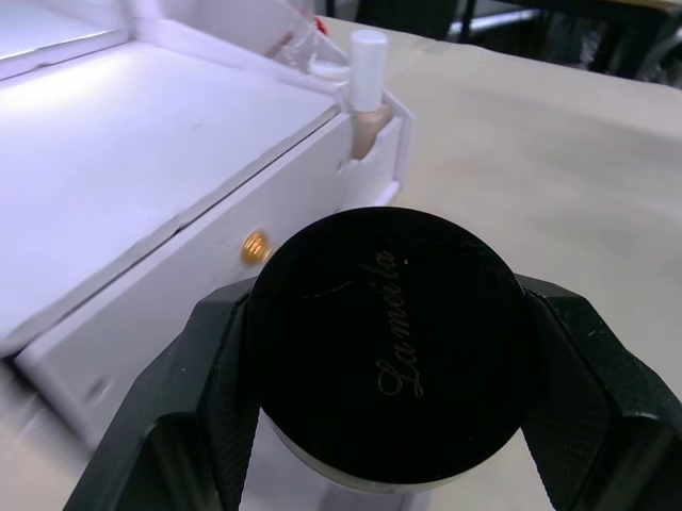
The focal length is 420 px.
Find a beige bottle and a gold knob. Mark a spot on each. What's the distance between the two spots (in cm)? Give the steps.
Beige bottle: at (368, 43), depth ≈ 25.0 cm
Gold knob: at (257, 252), depth ≈ 15.0 cm
Gap across the image ≈ 13.4 cm
Depth gap = 25.0 − 15.0 = 10.0 cm
Distance = √(gap across the image² + depth gap²) = √(13.4² + 10.0²) = 16.7 cm
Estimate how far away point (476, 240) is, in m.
0.084
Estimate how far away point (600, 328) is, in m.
0.068
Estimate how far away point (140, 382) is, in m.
0.063
